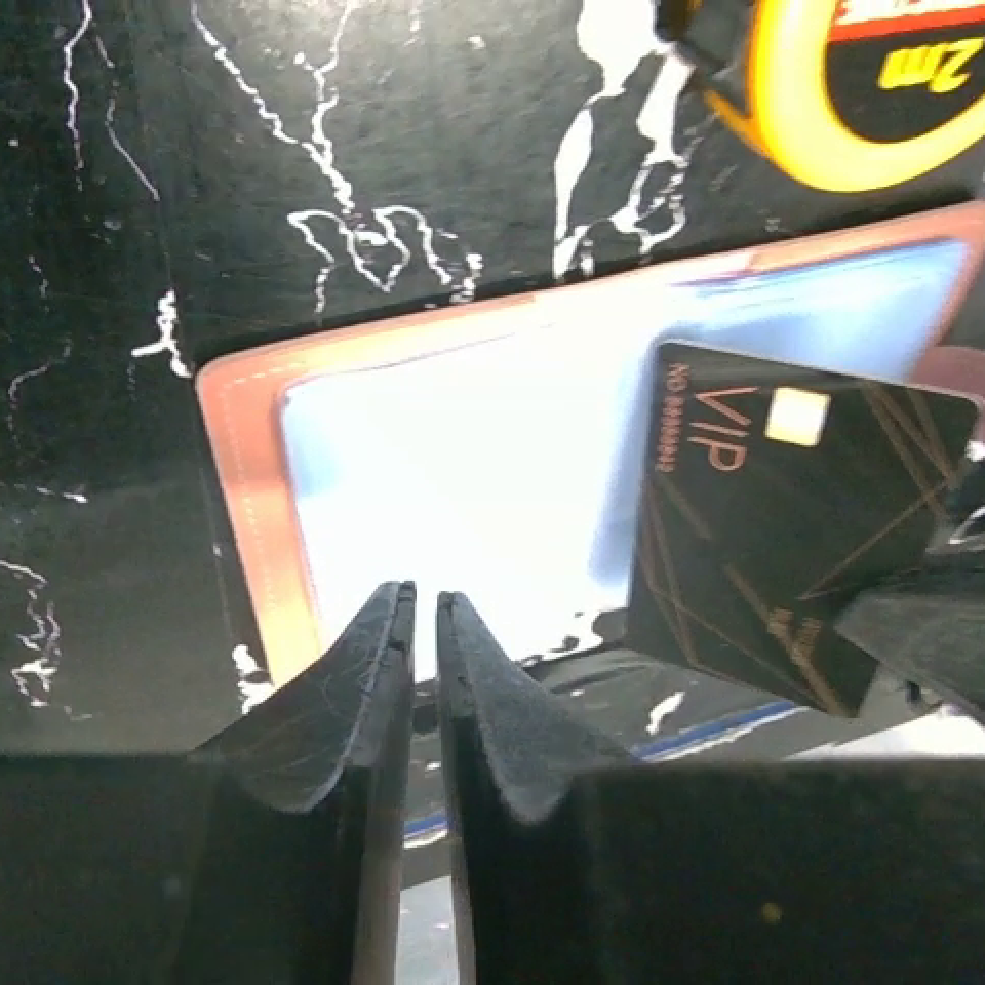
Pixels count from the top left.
Query: If the camera panned right, would the yellow tape measure's distance from the centre of the view grow?
Result: No
Query: Taking image rows numbered from the bottom, is the row of the yellow tape measure minus the row of the black credit card @ <803, 456> negative or positive?
Result: Positive
Query: Scanning this photo from bottom to top, which do you reach first, the black credit card @ <803, 456> or the yellow tape measure?
Result: The black credit card
